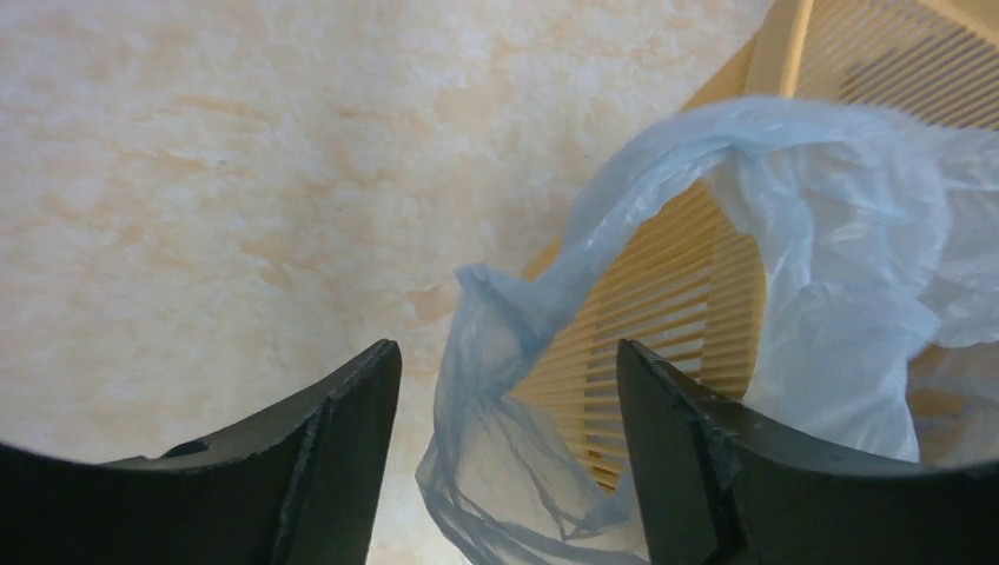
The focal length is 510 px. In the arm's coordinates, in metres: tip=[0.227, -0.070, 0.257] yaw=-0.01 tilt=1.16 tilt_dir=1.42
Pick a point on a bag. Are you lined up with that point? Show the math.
Bag: at (858, 188)
Spot straight below the gripper: (405, 391)
Gap right in the image: about 0.074 m
Gap up in the image: about 0.036 m
Image right, in the arm's axes = (cos(yaw), sin(yaw)) = (cos(-0.01), sin(-0.01)) = (1.000, -0.010)
Image up, in the arm's axes = (-sin(yaw), cos(yaw)) = (0.010, 1.000)
Move = gap right * image right + gap up * image up = 0.074 * (1.000, -0.010) + 0.036 * (0.010, 1.000) = (0.074, 0.035) m
Target = tip + move = (0.227, -0.070) + (0.074, 0.035) = (0.301, -0.035) m
Length of the move = sqrt(0.074^2 + 0.035^2) = 0.082 m
Lined up (within 0.02 m)? 0.082 >= 0.02, so no
